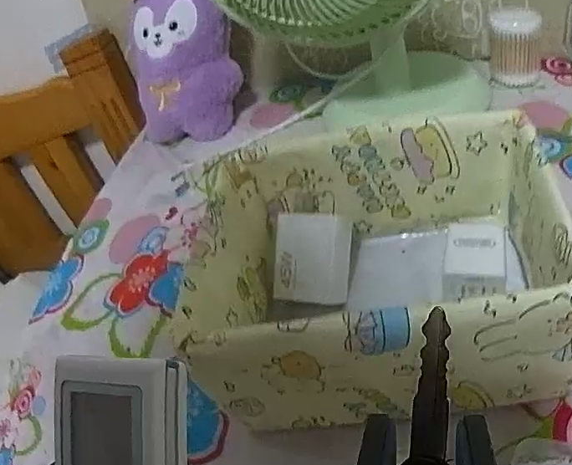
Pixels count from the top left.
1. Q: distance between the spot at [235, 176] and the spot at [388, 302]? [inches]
roughly 5.1 in
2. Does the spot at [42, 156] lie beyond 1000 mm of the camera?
no
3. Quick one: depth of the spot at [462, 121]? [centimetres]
roughly 30.2 cm
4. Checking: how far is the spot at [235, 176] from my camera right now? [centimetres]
roughly 33.6 cm
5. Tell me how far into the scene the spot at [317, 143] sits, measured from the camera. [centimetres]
roughly 32.7 cm
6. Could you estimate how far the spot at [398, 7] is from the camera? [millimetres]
roughly 363 mm
